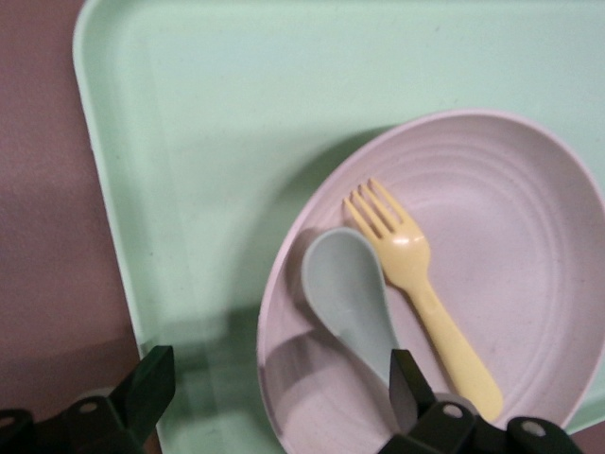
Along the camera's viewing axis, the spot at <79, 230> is 14 centimetres out.
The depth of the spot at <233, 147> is 15 centimetres.
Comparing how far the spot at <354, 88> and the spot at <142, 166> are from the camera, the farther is the spot at <354, 88>.
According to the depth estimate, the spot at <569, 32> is 20 centimetres from the camera.
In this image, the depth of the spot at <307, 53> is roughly 16 centimetres.
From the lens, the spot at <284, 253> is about 15 centimetres away.
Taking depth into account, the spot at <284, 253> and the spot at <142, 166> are 7 centimetres apart.
